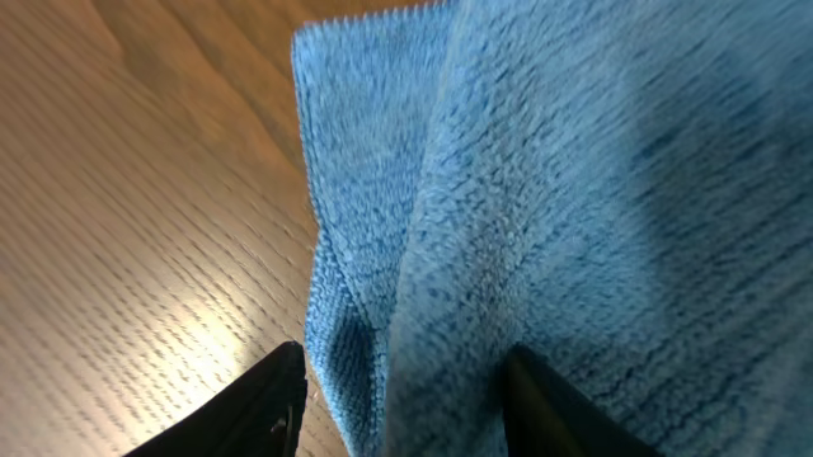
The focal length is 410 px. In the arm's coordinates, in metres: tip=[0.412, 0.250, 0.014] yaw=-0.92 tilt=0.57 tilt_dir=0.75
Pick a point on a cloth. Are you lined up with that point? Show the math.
Cloth: pixel (557, 144)
Spot straight below the gripper: (401, 377)
Offset right in the image ≈ 0.040 m
Offset up in the image ≈ 0.059 m
Image right, in the arm's axes = (cos(yaw), sin(yaw)) = (cos(-0.92), sin(-0.92)) = (0.606, -0.796)
Image up, in the arm's axes = (-sin(yaw), cos(yaw)) = (0.796, 0.606)
Move = offset right * image right + offset up * image up = 0.040 * (0.606, -0.796) + 0.059 * (0.796, 0.606) = (0.071, 0.004) m
Target = tip + move = (0.412, 0.250) + (0.071, 0.004) = (0.483, 0.254) m
Length of the move = sqrt(0.071^2 + 0.004^2) = 0.071 m
Lined up (within 0.02 m)? 0.071 >= 0.02, so no
